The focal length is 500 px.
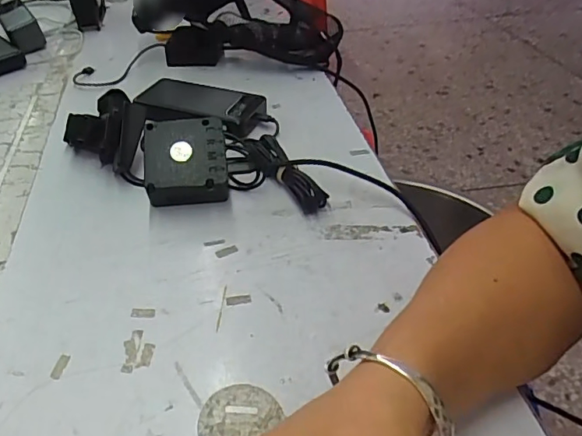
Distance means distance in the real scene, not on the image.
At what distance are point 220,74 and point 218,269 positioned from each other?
1.168ft

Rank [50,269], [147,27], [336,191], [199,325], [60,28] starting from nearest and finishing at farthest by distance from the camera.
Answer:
[199,325]
[50,269]
[336,191]
[147,27]
[60,28]

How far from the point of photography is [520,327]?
32.0 centimetres

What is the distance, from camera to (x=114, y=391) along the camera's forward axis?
0.336 metres

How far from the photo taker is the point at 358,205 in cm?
48.7

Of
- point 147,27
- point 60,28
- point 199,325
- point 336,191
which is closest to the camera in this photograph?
point 199,325

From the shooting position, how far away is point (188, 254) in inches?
17.03

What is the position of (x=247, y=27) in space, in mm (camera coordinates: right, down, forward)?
(-65, -279, 709)

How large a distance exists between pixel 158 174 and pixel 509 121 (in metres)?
1.880

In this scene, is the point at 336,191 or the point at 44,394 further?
the point at 336,191

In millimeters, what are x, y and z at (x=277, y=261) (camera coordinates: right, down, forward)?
(-13, 36, 428)

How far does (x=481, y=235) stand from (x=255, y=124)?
0.946ft

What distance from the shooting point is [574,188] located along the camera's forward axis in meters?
0.351

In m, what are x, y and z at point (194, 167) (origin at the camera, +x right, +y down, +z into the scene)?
(-0.091, -0.047, 0.452)

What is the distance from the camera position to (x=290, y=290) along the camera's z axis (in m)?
0.408

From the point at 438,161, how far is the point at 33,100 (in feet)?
4.912

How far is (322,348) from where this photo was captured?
1.220 ft

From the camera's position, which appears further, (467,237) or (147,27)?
(147,27)

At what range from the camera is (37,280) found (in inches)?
16.02

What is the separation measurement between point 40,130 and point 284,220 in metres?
0.357

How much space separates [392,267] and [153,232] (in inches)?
8.35

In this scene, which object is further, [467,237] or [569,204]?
[467,237]

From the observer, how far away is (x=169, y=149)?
1.488 feet
